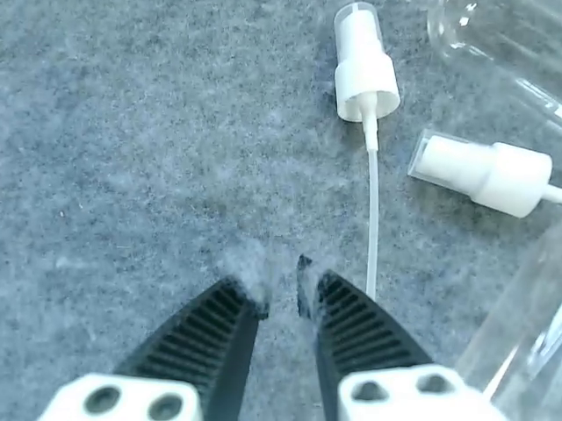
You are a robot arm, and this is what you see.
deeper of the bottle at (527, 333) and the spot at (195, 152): the spot at (195, 152)
